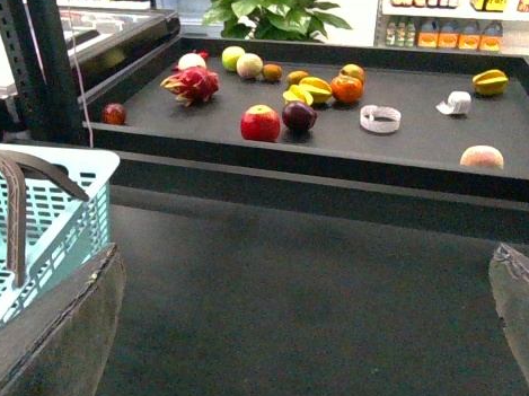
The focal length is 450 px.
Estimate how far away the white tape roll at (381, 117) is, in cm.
106.7
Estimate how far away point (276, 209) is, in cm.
82.9
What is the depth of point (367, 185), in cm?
77.9
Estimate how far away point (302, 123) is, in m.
1.092
